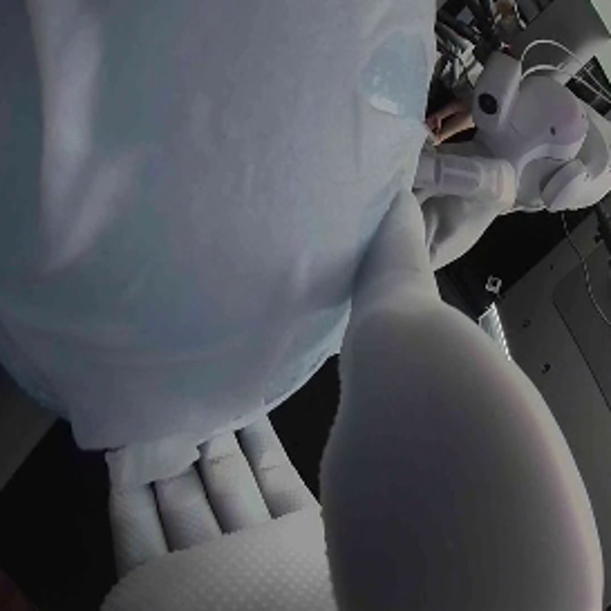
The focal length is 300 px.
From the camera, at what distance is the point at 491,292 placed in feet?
7.918

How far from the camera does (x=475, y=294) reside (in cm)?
248.5

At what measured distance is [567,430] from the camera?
1112mm

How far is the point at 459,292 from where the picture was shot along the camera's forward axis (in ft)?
8.297
